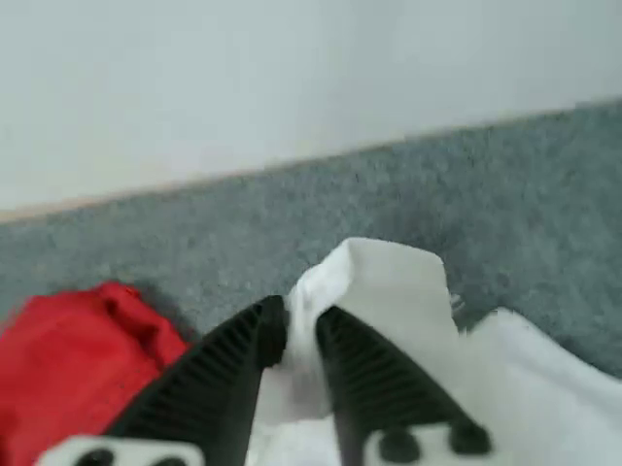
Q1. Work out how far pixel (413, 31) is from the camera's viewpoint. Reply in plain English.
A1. The camera is separated from pixel (413, 31) by 10.6 in.

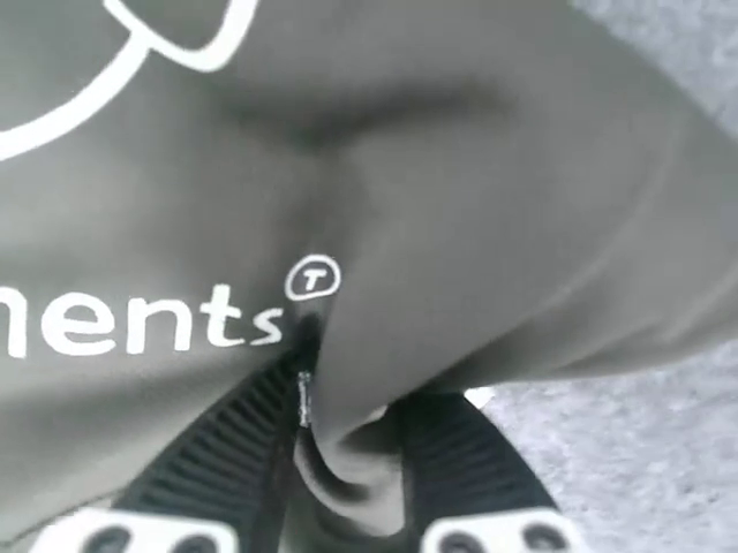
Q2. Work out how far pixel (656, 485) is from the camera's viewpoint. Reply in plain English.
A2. The camera is separated from pixel (656, 485) by 6.0 in.

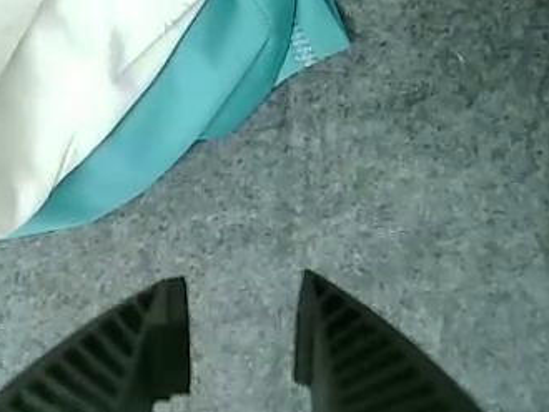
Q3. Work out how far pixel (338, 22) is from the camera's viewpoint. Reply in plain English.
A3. The camera is separated from pixel (338, 22) by 9.5 in.

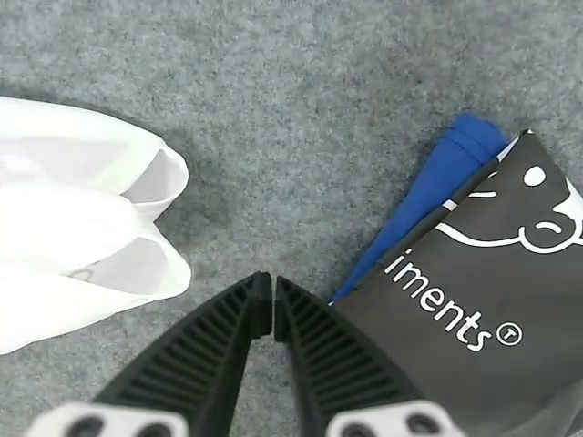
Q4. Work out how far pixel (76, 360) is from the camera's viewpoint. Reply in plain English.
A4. The camera is separated from pixel (76, 360) by 9.3 in.

